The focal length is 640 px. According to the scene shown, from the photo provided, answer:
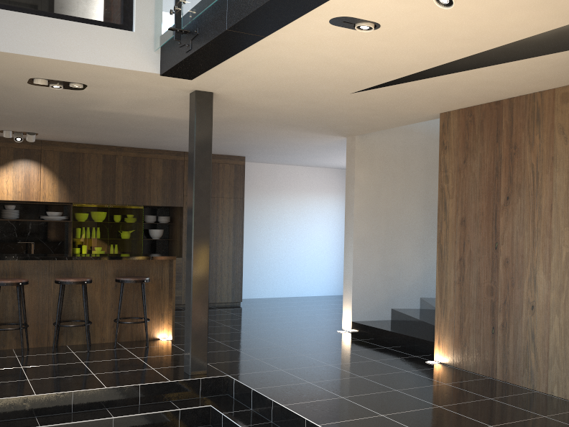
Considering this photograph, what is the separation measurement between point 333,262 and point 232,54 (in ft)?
30.1

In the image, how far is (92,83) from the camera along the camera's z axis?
19.5 feet

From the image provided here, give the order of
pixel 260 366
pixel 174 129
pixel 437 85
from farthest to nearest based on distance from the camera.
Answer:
pixel 174 129 > pixel 260 366 > pixel 437 85

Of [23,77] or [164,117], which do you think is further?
[164,117]

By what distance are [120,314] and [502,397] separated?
4522 mm

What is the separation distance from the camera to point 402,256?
8888 millimetres

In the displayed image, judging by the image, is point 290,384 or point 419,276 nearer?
point 290,384

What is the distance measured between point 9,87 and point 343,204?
331 inches

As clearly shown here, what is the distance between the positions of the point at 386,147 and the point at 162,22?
4388mm

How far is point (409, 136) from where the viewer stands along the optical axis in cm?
893

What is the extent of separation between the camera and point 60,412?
17.5ft

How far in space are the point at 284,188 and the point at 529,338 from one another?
7.81 meters

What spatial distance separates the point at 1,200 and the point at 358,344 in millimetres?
6157

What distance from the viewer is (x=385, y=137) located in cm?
887

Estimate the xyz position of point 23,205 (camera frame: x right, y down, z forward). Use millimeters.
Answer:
(-4294, -132, 10676)

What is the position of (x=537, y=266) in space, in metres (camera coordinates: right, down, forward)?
(2.27, 0.47, 5.64)

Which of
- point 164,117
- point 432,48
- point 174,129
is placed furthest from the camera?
point 174,129

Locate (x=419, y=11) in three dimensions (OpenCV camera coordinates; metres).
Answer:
(0.79, -1.18, 3.72)

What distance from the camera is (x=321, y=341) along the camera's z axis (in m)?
7.97

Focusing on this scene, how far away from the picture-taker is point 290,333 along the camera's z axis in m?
8.47

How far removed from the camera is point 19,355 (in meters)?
6.83

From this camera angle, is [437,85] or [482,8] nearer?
[482,8]

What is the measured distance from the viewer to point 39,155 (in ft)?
33.0
